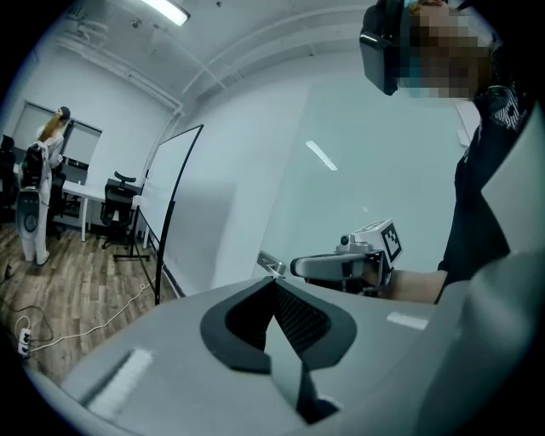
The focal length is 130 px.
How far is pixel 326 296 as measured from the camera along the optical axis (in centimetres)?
7.2

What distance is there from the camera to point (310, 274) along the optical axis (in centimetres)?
15.8

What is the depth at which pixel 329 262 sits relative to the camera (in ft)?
0.520

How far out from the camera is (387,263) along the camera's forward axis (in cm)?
16.9

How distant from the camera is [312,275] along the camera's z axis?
158 millimetres

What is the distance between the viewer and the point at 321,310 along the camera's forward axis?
5.7cm
